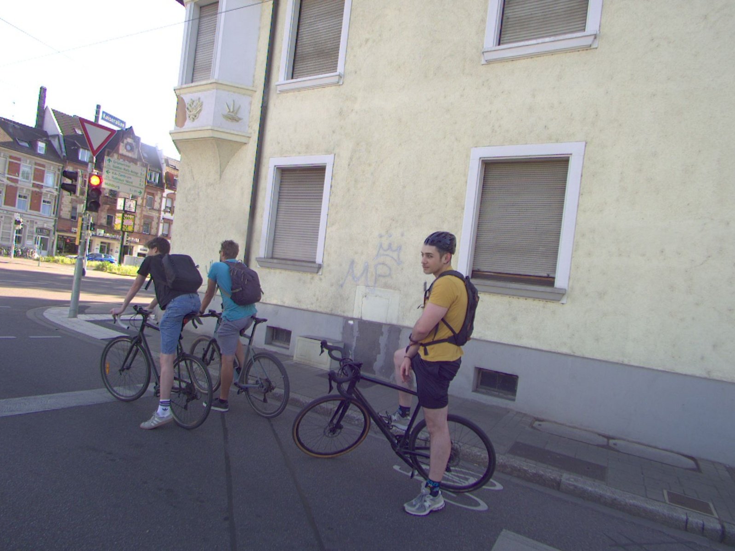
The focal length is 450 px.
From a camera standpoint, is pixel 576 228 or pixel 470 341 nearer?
pixel 470 341

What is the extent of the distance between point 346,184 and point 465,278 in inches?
198

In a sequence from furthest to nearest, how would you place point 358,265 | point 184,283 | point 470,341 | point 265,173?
point 265,173
point 358,265
point 184,283
point 470,341

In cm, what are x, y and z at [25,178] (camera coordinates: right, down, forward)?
(-3909, -1062, 5035)

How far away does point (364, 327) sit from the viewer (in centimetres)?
754

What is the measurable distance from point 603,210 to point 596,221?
0.16m

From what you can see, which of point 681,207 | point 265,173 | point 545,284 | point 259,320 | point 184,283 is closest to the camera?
point 184,283

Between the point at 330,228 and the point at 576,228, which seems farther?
the point at 330,228

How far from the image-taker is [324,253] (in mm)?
8106

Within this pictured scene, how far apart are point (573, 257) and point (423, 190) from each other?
2.42m

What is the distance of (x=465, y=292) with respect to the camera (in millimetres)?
3240

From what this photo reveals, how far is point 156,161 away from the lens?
221 feet

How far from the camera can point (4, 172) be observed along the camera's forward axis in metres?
48.3

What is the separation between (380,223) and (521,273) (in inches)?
93.3

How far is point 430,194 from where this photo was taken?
23.7 ft

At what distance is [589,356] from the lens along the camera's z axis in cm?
600

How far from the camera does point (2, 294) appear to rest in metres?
12.5

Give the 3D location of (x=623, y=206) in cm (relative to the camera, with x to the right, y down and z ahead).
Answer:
(326, -84, 595)

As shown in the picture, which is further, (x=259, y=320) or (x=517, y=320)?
(x=517, y=320)

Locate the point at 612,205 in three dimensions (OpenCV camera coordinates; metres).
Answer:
(3.16, -0.87, 6.03)

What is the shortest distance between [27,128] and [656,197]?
6755 cm

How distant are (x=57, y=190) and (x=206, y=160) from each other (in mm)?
55410

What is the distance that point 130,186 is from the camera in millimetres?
10704
